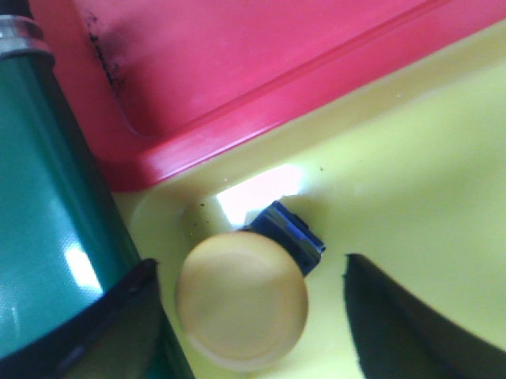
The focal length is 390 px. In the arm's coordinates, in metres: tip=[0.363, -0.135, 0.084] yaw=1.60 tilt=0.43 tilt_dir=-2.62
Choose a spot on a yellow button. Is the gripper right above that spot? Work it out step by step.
Yellow button: pixel (241, 292)
Spot straight below the gripper: (260, 286)
Error right in the image ≈ -0.003 m
Error up in the image ≈ 0.001 m
Image right, in the arm's axes = (cos(yaw), sin(yaw)) = (cos(1.60), sin(1.60)) = (-0.029, 1.000)
Image up, in the arm's axes = (-sin(yaw), cos(yaw)) = (-1.000, -0.029)
Move = error right * image right + error up * image up = -0.003 * (-0.029, 1.000) + 0.001 * (-1.000, -0.029) = (-0.001, -0.003) m
New position = tip + move = (0.363, -0.135) + (-0.001, -0.003) = (0.362, -0.138) m
Length of the move = sqrt((-0.001)^2 + (-0.003)^2) = 0.003 m
Lined up (within 0.02 m)? 0.003 < 0.02, so yes
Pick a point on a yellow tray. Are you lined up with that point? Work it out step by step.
Yellow tray: pixel (392, 170)
Spot straight below the gripper: (260, 286)
Error right in the image ≈ 0.046 m
Error up in the image ≈ 0.037 m
Image right, in the arm's axes = (cos(yaw), sin(yaw)) = (cos(1.60), sin(1.60)) = (-0.029, 1.000)
Image up, in the arm's axes = (-sin(yaw), cos(yaw)) = (-1.000, -0.029)
Move = error right * image right + error up * image up = 0.046 * (-0.029, 1.000) + 0.037 * (-1.000, -0.029) = (-0.038, 0.045) m
New position = tip + move = (0.363, -0.135) + (-0.038, 0.045) = (0.325, -0.090) m
Length of the move = sqrt((-0.038)^2 + 0.045^2) = 0.059 m
Lined up (within 0.02 m)? 0.059 >= 0.02, so no
